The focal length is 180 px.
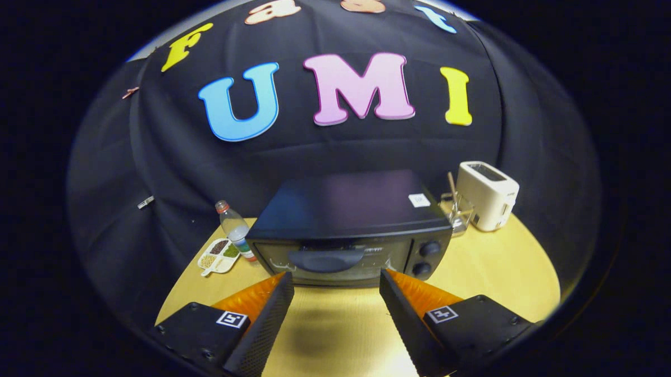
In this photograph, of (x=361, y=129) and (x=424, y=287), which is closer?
(x=424, y=287)

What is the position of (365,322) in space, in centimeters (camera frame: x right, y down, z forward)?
(5.4, 27.6, 23.1)

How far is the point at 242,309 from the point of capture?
0.072m

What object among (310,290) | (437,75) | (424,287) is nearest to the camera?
(424,287)

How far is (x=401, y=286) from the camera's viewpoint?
4.18 inches

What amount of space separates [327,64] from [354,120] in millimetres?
288

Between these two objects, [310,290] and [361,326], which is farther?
[310,290]

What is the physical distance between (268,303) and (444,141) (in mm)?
790

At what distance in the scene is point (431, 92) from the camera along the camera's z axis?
0.529 meters

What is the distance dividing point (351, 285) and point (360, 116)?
1.977 feet

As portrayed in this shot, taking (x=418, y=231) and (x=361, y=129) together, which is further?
(x=361, y=129)

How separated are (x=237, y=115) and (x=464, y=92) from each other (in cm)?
93.2

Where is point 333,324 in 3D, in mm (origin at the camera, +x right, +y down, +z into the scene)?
(-4, 282, 235)

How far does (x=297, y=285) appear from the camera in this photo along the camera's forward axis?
33.6 cm

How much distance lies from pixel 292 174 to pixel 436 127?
0.628 metres

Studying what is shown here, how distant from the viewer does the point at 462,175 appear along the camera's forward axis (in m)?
0.461

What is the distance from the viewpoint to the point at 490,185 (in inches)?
13.06

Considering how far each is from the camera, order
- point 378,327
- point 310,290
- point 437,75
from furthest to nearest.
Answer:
point 437,75 → point 310,290 → point 378,327

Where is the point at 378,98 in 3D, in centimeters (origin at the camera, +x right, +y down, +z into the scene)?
(15.7, -38.0, 57.1)

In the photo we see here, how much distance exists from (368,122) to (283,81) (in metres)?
0.376

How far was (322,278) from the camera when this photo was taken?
0.305m

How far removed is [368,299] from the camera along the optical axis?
0.936 ft

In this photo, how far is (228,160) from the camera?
0.695 m
